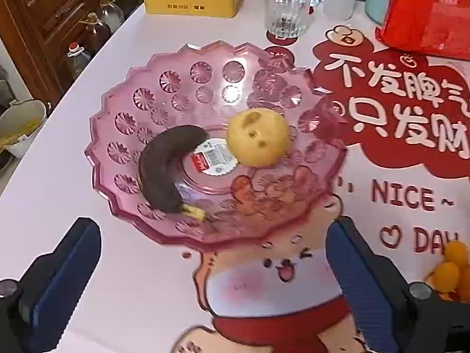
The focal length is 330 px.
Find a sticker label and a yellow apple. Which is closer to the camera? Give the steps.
Sticker label: pixel (211, 156), depth: about 38.9 cm
Yellow apple: pixel (258, 137), depth: about 33.1 cm
Compare the depths: 33.1 < 38.9
Closer to the camera: yellow apple
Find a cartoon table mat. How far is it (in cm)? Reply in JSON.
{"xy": [264, 333], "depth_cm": 26.6}
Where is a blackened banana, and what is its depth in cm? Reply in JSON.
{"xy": [166, 164], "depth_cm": 33.9}
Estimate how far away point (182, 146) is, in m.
0.38
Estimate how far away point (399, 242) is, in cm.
30.7
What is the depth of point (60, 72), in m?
1.38
